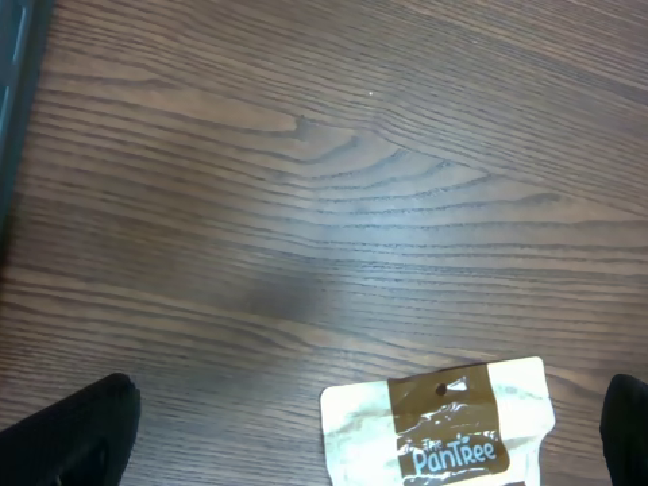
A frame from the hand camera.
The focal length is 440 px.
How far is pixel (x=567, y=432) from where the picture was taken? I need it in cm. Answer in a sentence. From where the picture was taken, pixel (x=567, y=432) is about 29.7 cm away.
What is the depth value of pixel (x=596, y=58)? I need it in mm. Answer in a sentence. The z-distance from the camera to pixel (x=596, y=58) is 296 mm.
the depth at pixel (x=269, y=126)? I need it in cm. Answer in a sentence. The distance from the camera to pixel (x=269, y=126) is 27.1 cm.
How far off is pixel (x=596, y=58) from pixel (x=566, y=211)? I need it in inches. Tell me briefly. Straight-line distance, pixel (x=566, y=211) to pixel (x=596, y=58): 4.4 in.
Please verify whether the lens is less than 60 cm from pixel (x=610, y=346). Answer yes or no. yes
